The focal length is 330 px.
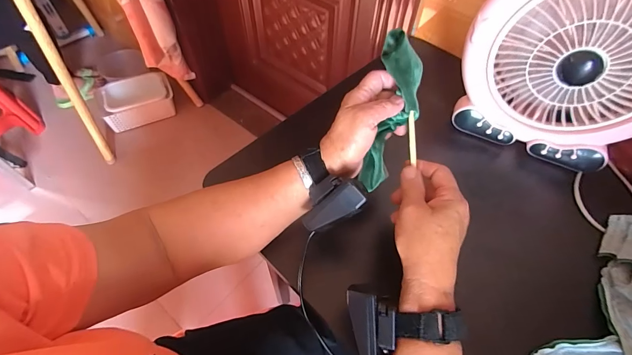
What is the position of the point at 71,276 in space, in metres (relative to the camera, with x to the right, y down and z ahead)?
(-0.178, 0.072, 0.237)

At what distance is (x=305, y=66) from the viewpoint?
1202 millimetres

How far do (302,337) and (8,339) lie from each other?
368 millimetres

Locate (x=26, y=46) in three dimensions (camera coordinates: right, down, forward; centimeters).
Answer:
(-109.2, -49.5, 122.8)

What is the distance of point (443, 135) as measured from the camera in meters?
0.485

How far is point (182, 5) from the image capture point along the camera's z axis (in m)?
1.511

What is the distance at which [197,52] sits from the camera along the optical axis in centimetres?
159.4

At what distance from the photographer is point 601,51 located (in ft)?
1.134

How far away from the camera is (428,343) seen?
26.0 cm

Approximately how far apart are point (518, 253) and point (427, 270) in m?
0.179

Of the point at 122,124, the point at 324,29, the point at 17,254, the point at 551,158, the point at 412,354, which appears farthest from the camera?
the point at 122,124

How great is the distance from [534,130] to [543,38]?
0.124 metres

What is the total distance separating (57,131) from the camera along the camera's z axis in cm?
148.8

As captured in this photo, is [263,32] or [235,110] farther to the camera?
[235,110]

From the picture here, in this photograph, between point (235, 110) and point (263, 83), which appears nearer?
point (263, 83)

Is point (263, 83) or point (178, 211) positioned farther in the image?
point (263, 83)

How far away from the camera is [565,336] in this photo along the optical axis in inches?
12.80

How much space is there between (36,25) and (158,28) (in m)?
0.366

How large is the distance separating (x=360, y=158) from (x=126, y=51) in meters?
1.759

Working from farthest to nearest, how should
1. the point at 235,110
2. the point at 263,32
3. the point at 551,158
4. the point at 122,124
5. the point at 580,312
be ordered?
the point at 235,110 → the point at 122,124 → the point at 263,32 → the point at 551,158 → the point at 580,312

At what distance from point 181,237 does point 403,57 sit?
28.9cm

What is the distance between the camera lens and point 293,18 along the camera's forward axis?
108.7cm

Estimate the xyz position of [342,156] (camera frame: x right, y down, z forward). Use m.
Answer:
(0.027, -0.022, 0.336)
